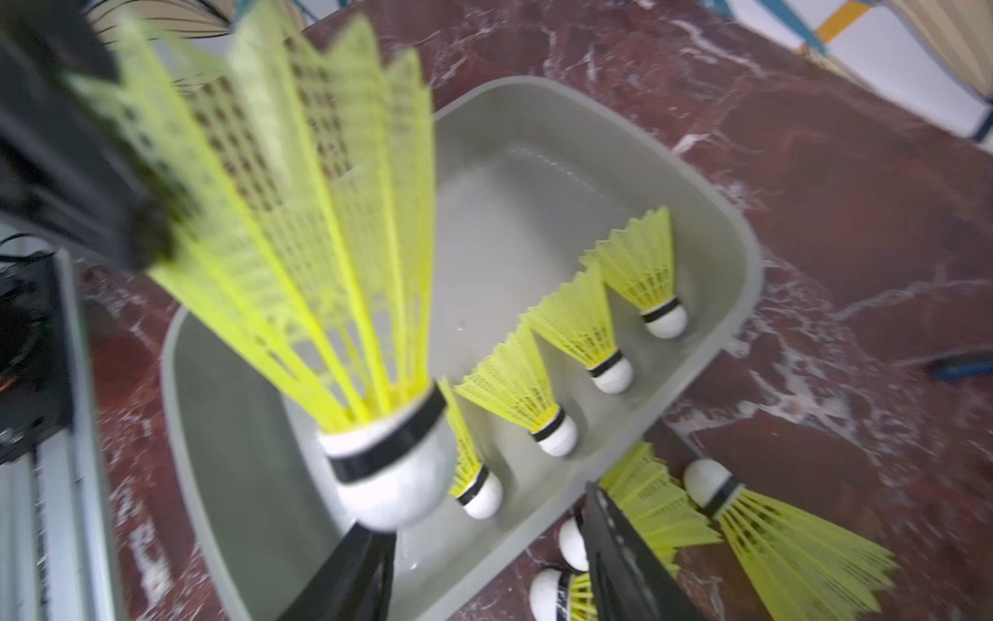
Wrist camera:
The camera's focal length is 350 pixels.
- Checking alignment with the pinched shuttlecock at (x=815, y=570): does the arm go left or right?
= right
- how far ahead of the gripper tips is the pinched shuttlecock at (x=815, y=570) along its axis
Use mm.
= 31
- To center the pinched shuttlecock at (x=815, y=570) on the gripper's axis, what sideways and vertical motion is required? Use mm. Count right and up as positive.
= (148, -83)
